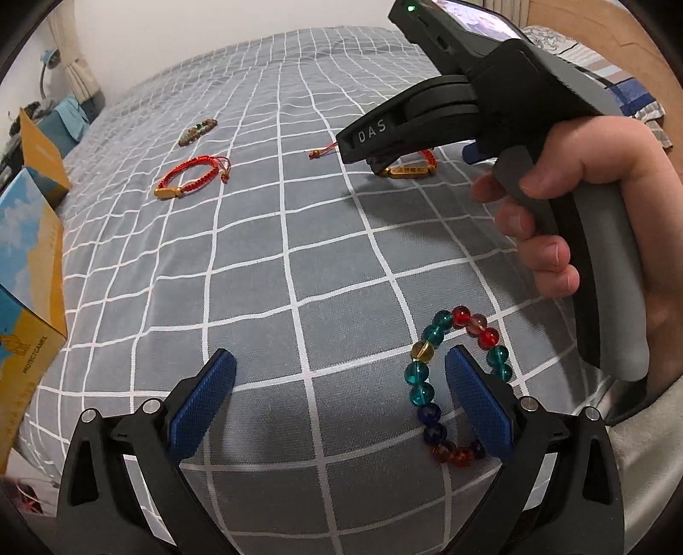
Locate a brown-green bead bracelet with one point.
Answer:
(197, 131)

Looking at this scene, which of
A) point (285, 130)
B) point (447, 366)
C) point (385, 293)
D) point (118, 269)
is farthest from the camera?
point (285, 130)

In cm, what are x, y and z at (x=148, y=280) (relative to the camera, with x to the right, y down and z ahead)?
(-13.2, 0.0, 14.6)

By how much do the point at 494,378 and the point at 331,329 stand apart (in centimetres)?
7.3

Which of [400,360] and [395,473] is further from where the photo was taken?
[400,360]

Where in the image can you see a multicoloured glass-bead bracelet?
(427, 384)

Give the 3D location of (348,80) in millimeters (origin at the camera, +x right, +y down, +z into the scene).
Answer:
(17, -372, 386)

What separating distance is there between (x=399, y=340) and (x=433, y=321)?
0.061ft

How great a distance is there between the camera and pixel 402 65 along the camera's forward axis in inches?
19.58

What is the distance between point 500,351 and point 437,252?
0.215 feet

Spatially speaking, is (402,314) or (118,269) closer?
(402,314)

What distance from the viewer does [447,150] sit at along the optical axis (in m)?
0.21

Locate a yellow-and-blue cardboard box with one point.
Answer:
(30, 273)

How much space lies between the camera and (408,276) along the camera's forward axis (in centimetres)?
13.3

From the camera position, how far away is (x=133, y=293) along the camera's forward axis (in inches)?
5.53

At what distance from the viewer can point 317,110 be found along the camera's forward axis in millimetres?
272

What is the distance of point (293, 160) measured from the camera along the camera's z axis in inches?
8.01

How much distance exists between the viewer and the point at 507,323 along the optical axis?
0.376 feet

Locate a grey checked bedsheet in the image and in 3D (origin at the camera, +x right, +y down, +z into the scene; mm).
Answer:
(299, 264), at (-22, -9, 143)

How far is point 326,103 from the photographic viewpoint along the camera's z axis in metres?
0.29

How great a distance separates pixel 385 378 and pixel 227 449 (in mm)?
75
